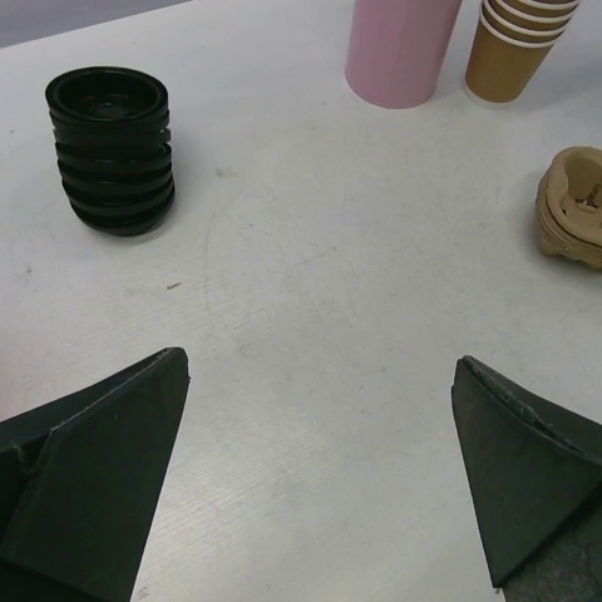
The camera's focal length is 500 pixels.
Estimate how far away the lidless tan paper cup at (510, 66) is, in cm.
52.3
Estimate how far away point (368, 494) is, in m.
0.37
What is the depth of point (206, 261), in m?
0.44
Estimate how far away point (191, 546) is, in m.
0.34
